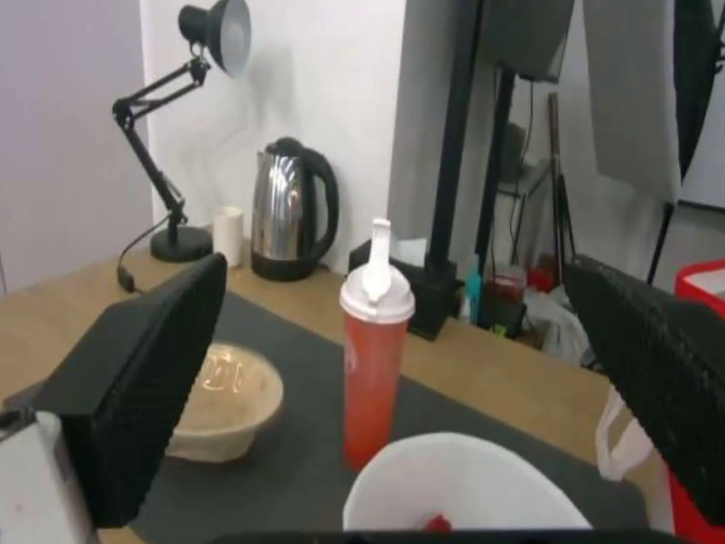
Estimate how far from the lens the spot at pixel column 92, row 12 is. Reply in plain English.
The camera is separated from the spot at pixel column 92, row 12 by 43.4 in.
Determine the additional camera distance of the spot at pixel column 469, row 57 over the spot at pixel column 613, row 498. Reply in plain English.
The distance from the camera to the spot at pixel column 469, row 57 exceeds that to the spot at pixel column 613, row 498 by 12.5 in.
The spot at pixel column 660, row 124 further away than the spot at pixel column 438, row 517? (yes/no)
Yes.
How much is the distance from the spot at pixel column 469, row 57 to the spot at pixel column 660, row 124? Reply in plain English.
The direct distance between the spot at pixel column 469, row 57 and the spot at pixel column 660, row 124 works out to 37.7 in.
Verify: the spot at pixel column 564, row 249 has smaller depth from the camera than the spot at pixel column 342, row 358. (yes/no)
No.
